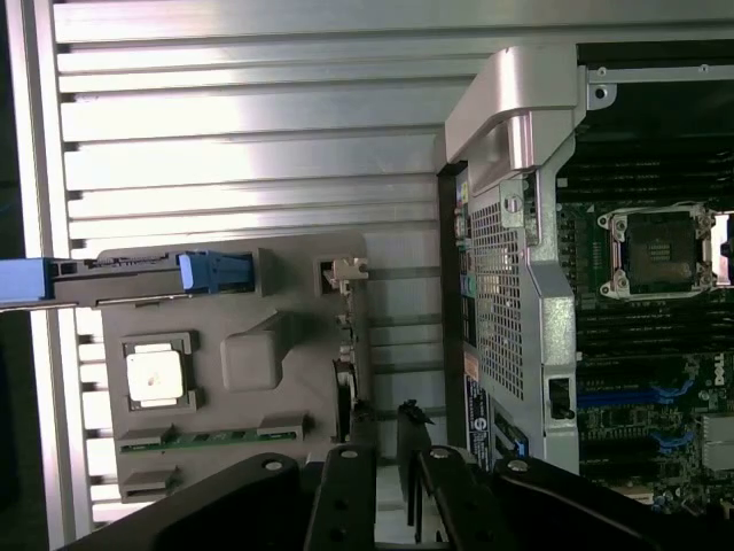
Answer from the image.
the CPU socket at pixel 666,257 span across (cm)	8.7
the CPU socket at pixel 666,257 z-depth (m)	0.366
